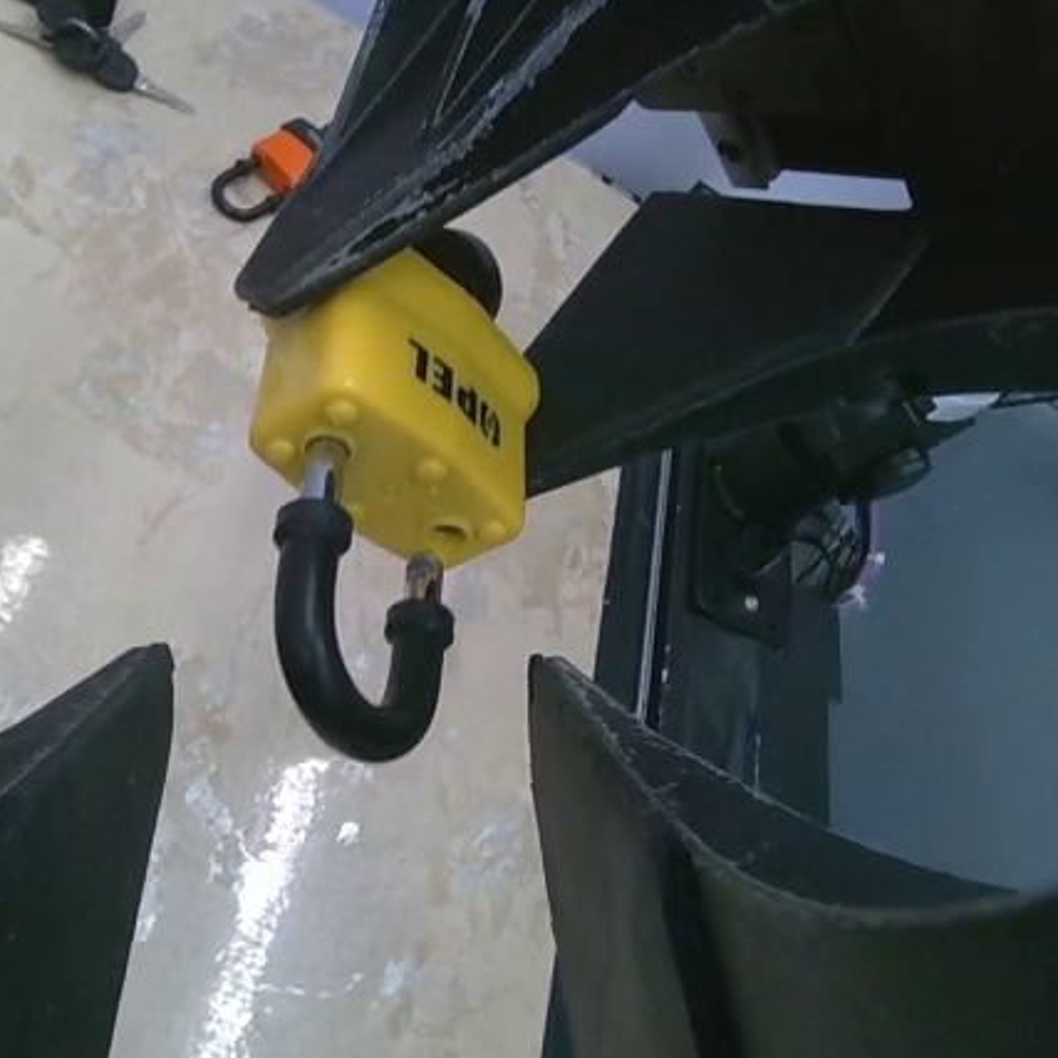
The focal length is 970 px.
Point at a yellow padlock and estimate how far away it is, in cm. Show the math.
Pixel: (397, 370)
Edges: (293, 318), (524, 505)
Size in pixels = √((524 - 293)² + (505 - 318)²) = 297 px
True size ≈ 4.6 cm
Depth = focal length × true size / size in pixels = 970 × 4.6 / 297 = 15.0 cm
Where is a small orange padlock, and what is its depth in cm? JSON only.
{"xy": [281, 157], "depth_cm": 55.2}
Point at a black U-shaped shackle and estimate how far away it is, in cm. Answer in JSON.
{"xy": [370, 729], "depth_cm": 12.7}
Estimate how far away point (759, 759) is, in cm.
51.7
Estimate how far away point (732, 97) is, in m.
0.160
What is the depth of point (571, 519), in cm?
54.9
